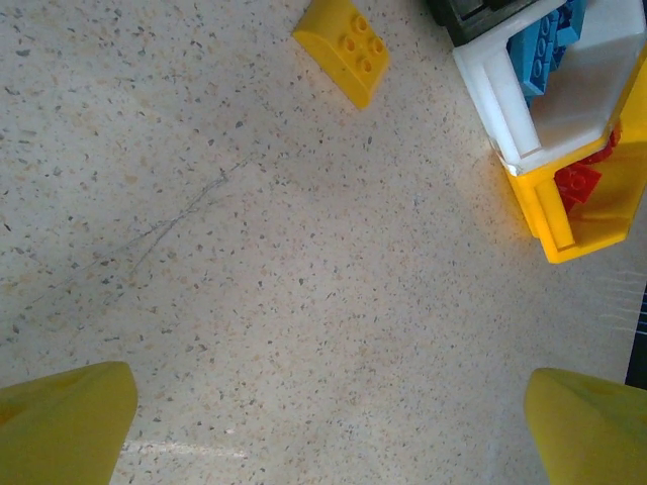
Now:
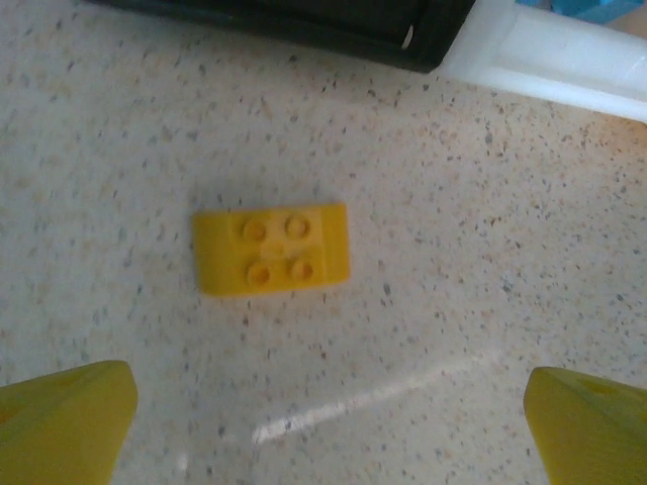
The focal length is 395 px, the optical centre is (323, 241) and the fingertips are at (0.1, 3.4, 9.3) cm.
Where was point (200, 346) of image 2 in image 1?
[268, 62]
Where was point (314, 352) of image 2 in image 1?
[318, 134]
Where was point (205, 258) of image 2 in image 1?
[316, 12]
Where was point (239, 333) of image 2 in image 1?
[291, 79]
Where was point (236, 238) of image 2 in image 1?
[350, 17]
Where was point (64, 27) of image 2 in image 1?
out of view
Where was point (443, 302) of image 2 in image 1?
[387, 177]
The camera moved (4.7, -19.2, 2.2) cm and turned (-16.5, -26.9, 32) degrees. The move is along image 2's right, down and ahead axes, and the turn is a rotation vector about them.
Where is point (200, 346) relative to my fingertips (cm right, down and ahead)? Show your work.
In image 1: (268, 62)
Lens distortion: small
Corrected for the turn = (268, 62) rotated by (16.5, 26.9, -32) degrees = (316, -75)
Shift in y = -75 − 346 = -421 px
Pixels from centre = -75 − 241 = -316 px
Depth = (focal length × move down − pixels from centre × move ahead) ÷ shift = (395 × (-19.2) − (-316) × 2.2) ÷ (-421) = (-7584 − (-695.2)) ÷ (-421) = -6888.8 ÷ (-421) = 16.4 cm
Right of the camera = (x − centre x) × depth ÷ focal length = (200 − 323) × 16.4 ÷ 395 = -5.1 cm
Down from the camera = (y − centre y) × depth ÷ focal length = (346 − 241) × 16.4 ÷ 395 = 4.4 cm
Offset = (right, down, depth) − fingertips = (-5.1, 4.4, 16.4) − (0.1, 3.4, 9.3) = (-5.2, 1.0, 7.1) cm
Between the fingers? no
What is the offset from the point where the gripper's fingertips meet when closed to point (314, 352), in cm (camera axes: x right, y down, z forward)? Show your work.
In image 1: (318, 134)
Lens distortion: small
Corrected for the turn = (318, 134) rotated by (16.5, 26.9, -32) degrees = (411, -45)
Shift in y = -45 − 352 = -397 px
Pixels from centre = -45 − 241 = -286 px
Depth = (focal length × move down − pixels from centre × move ahead) ÷ shift = (395 × (-19.2) − (-286) × 2.2) ÷ (-397) = (-7584 − (-629.2)) ÷ (-397) = -6954.8 ÷ (-397) = 17.5 cm
Right of the camera = (x − centre x) × depth ÷ focal length = (314 − 323) × 17.5 ÷ 395 = -0.4 cm
Down from the camera = (y − centre y) × depth ÷ focal length = (352 − 241) × 17.5 ÷ 395 = 4.9 cm
Offset = (right, down, depth) − fingertips = (-0.4, 4.9, 17.5) − (0.1, 3.4, 9.3) = (-0.5, 1.5, 8.2) cm
Between the fingers? no
